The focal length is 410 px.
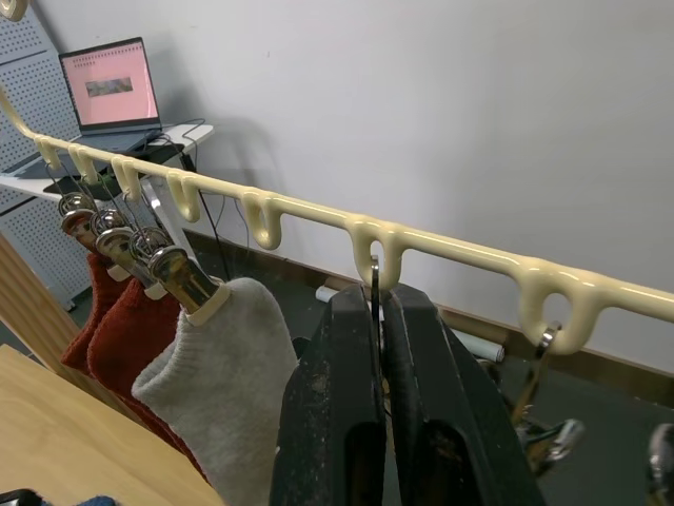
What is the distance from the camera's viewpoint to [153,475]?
1.189 ft

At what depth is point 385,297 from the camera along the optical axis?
0.312 ft

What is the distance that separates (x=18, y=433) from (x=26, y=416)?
1.9 cm

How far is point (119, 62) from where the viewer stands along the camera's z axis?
110.6cm

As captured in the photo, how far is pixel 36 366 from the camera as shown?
49.5cm

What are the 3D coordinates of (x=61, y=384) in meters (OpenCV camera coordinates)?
(-0.318, 0.153, 0.468)

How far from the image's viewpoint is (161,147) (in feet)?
3.441

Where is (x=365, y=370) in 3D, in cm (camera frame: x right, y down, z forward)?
(0.4, 1.9, 6.6)

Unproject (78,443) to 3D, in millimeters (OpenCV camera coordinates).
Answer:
(-257, 190, 403)

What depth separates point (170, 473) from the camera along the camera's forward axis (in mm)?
361

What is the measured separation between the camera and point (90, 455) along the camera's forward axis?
0.389m

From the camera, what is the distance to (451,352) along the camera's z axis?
7.2 cm

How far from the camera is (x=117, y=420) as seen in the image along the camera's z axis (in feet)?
1.371

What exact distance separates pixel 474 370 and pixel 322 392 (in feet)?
0.086

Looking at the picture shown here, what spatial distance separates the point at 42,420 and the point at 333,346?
19.98 inches
